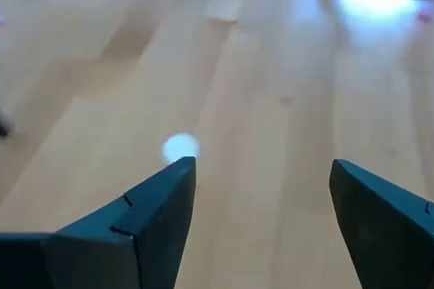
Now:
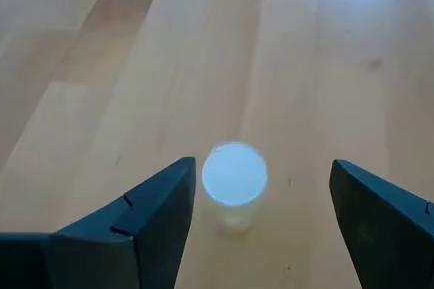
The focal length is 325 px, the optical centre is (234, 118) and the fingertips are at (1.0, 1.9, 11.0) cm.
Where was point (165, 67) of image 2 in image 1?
[150, 92]
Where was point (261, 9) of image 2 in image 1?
[221, 58]
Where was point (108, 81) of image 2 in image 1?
[112, 99]
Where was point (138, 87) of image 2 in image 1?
[131, 104]
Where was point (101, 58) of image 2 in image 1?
[109, 82]
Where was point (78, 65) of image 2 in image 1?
[93, 86]
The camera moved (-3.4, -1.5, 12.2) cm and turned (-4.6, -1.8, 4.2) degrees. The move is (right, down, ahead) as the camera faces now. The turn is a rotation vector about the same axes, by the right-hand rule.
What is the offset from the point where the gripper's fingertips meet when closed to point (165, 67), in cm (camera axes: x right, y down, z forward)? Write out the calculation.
Same point in image 1: (150, 92)
Lens distortion: small
Corrected for the turn = (150, 92) rotated by (4.6, 1.8, -4.2) degrees = (157, 72)
Disparity in x = 157 - 165 = -8 px, too small to triangulate
Estimated depth: about 23.9 cm
Right of the camera = (x - centre x) * depth / focal length = (165 - 234) * 23.9 / 325 = -5.1 cm
Down from the camera = (y - centre y) * depth / focal length = (67 - 118) * 23.9 / 325 = -3.8 cm
Offset = (right, down, depth) - fingertips = (-5.1, -3.8, 23.9) - (1.0, 1.9, 11.0) = (-6.1, -5.7, 12.9) cm
Between the fingers? no
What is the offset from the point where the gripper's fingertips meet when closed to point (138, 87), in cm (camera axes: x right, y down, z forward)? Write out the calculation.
Same point in image 1: (131, 104)
Lens distortion: small
Corrected for the turn = (131, 104) rotated by (4.6, 1.8, -4.2) degrees = (140, 85)
Disparity in x = 140 - 138 = 2 px, too small to triangulate
Estimated depth: about 23.0 cm
Right of the camera = (x - centre x) * depth / focal length = (138 - 234) * 23.0 / 325 = -6.8 cm
Down from the camera = (y - centre y) * depth / focal length = (87 - 118) * 23.0 / 325 = -2.2 cm
Offset = (right, down, depth) - fingertips = (-6.8, -2.2, 23.0) - (1.0, 1.9, 11.0) = (-7.8, -4.1, 12.0) cm
Between the fingers? no
